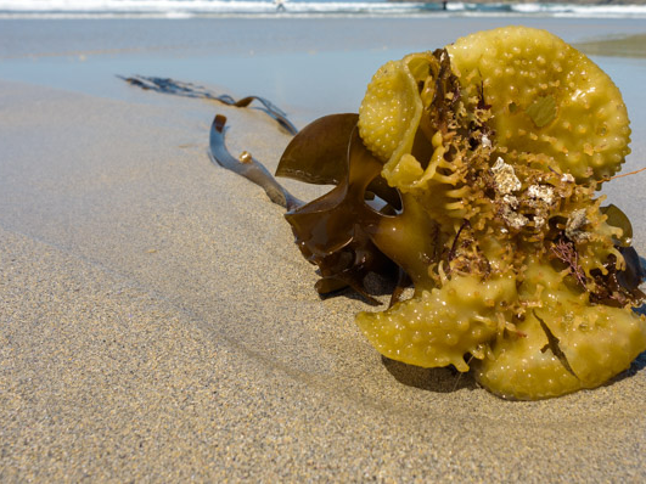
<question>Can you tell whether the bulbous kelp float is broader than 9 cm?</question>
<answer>yes</answer>
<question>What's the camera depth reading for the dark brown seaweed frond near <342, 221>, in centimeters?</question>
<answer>about 54.2 cm</answer>
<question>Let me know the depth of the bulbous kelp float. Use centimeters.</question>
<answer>about 46.1 cm</answer>
